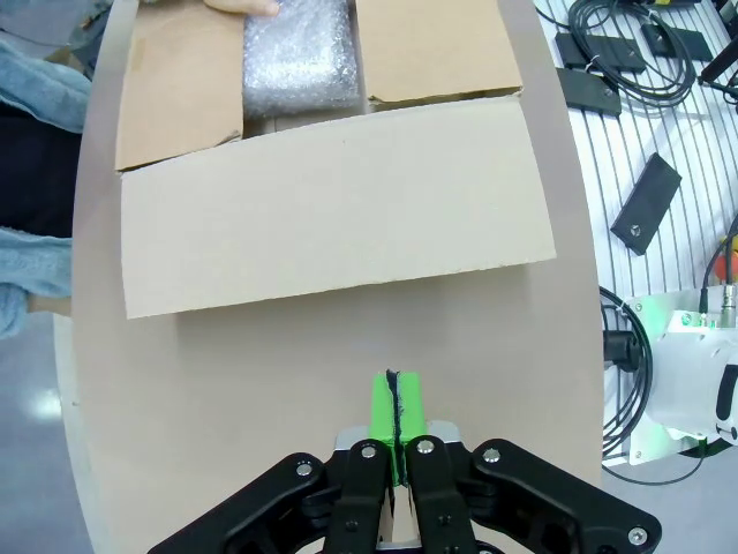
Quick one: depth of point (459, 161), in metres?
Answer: Close to 0.281 m.
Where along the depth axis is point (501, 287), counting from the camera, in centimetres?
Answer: It's roughly 37.5 cm from the lens.
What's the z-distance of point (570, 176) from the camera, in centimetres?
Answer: It's 37.4 cm away.
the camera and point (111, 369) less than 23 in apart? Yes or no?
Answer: yes
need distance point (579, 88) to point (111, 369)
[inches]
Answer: approx 28.5 in
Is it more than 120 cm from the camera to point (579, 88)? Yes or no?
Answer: no
